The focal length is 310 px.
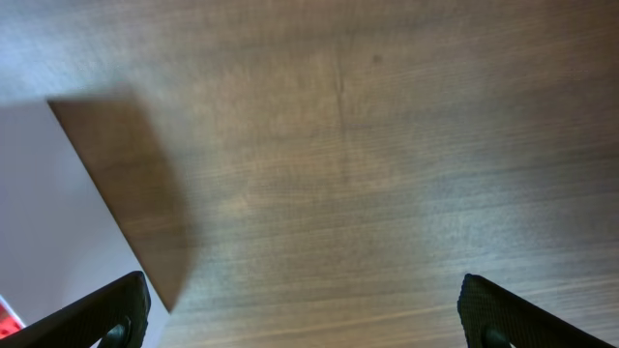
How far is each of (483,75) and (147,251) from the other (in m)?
0.272

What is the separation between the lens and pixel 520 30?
0.195 metres

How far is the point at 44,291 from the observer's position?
0.161 m

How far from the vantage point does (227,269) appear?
0.820 feet

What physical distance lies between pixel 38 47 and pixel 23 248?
0.122 m

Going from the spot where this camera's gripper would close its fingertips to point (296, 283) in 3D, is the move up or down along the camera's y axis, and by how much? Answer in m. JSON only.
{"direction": "down", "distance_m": 0.056}

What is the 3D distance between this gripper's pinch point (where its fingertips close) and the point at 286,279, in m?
0.169

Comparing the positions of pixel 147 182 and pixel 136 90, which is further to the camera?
pixel 147 182

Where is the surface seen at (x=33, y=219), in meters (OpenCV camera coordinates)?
(-0.146, 0.025, 0.166)

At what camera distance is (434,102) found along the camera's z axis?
8.22 inches

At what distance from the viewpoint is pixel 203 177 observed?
0.730 feet

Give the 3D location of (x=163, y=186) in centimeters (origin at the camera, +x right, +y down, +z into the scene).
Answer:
(-10.2, 1.0, 22.4)

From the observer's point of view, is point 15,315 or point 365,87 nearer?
point 15,315

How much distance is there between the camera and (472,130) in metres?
0.216

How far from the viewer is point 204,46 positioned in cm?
19.3

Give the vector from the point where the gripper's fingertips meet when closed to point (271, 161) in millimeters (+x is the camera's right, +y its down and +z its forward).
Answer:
(-25, -42, 125)

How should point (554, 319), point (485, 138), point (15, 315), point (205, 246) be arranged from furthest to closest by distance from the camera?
point (205, 246)
point (485, 138)
point (15, 315)
point (554, 319)

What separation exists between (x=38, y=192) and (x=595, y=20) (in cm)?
34.7

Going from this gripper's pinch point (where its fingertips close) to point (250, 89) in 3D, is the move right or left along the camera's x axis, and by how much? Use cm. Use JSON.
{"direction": "left", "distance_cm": 3.6}

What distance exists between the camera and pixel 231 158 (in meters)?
0.218

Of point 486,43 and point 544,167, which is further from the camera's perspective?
point 544,167

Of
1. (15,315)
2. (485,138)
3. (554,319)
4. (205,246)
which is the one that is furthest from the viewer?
(205,246)

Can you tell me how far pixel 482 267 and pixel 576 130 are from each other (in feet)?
0.402

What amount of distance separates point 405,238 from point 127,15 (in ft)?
0.793

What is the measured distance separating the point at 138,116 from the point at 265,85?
8.7cm

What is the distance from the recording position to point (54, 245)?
6.86 inches

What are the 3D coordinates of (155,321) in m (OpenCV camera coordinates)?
(-0.120, 0.118, 0.248)
